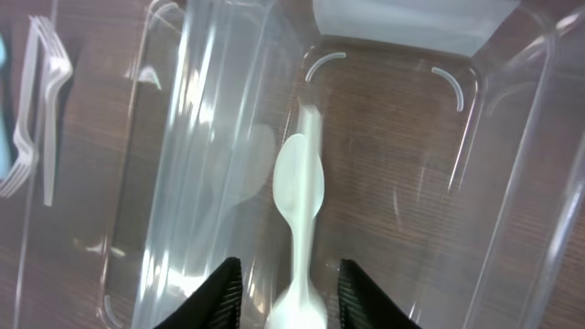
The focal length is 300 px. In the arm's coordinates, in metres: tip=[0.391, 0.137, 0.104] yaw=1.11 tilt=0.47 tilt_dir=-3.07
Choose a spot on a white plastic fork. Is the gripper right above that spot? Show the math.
White plastic fork: pixel (27, 159)
Where the gripper would land: (330, 210)
Error right in the picture ≈ -0.289 m
Error up in the picture ≈ 0.031 m
Picture right, in the arm's axes = (cos(yaw), sin(yaw)) = (cos(1.11), sin(1.11)) = (0.445, 0.896)
Picture up, in the arm's axes = (-sin(yaw), cos(yaw)) = (-0.896, 0.445)
Move = error right * picture right + error up * picture up = -0.289 * (0.445, 0.896) + 0.031 * (-0.896, 0.445) = (-0.156, -0.245) m
Target = tip + move = (0.391, 0.137) + (-0.156, -0.245) = (0.235, -0.108) m
Length of the move = sqrt((-0.156)^2 + (-0.245)^2) = 0.290 m
Lined up (within 0.02 m)? 0.290 >= 0.02, so no
